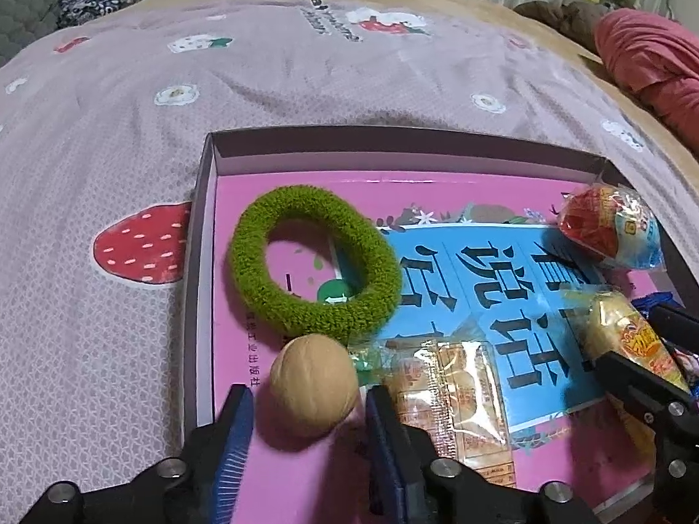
Find the true width of the round tan walnut at pixel (x=314, y=384). -> 29 millimeters
If I'm looking through this camera, how far away is the round tan walnut at pixel (x=314, y=384)? -> 117 millimeters
How far is the mauve strawberry-print bedspread at pixel (x=73, y=153) from me, looking through this camera? -> 219 millimeters
